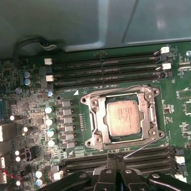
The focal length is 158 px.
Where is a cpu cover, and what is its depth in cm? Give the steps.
Position in the image: (96, 119)
Opposite edges: (90, 121), (155, 113)
Size in pixels = sqrt((155 - 90)**2 + (121 - 113)**2) = 65 px
Actual size ~ 8.3 cm
Depth = focal length * actual size / size in pixels = 158 * 8.3 / 65 = 20.2 cm
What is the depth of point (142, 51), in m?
0.207
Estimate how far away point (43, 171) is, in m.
0.197
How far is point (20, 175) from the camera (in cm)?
17.8
